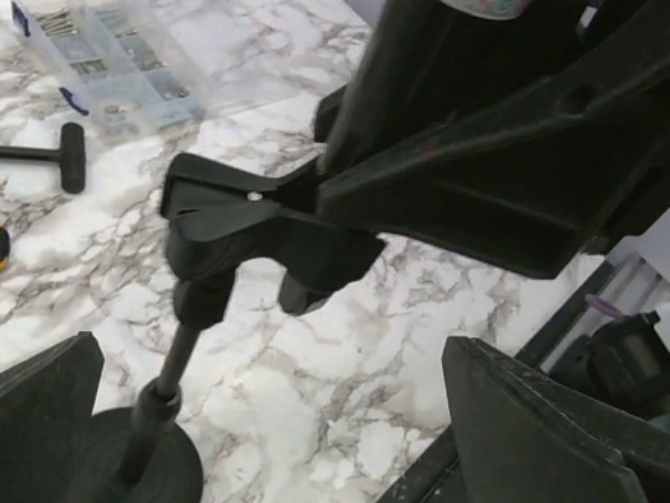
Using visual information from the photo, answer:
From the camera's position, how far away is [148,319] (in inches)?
19.56

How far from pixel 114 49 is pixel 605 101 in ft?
1.921

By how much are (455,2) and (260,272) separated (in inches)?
17.42

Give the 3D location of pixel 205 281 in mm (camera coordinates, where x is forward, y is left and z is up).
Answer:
(237, 52, -12)

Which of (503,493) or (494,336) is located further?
(494,336)

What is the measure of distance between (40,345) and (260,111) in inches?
14.88

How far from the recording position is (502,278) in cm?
71.0

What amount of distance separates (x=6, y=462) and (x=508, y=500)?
0.088m

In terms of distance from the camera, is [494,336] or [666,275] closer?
[494,336]

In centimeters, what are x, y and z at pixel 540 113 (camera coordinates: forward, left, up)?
(16.1, -5.4, 3.6)

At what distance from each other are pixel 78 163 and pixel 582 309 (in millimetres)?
594

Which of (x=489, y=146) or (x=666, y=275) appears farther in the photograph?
(x=666, y=275)

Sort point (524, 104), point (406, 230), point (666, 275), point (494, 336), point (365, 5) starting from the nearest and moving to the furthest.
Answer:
point (524, 104), point (406, 230), point (494, 336), point (666, 275), point (365, 5)

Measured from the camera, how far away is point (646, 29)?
0.478 feet

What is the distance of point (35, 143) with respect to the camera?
552 millimetres

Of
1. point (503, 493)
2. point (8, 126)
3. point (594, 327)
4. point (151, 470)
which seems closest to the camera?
point (503, 493)

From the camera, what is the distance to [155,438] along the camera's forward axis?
0.340m

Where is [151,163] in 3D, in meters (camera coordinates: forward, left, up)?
(0.594, 0.186, 0.089)

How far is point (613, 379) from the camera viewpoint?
1.767ft

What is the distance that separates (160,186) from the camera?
583 mm

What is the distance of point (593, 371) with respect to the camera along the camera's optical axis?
574 mm

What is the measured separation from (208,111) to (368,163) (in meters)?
0.524

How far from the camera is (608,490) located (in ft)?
0.240
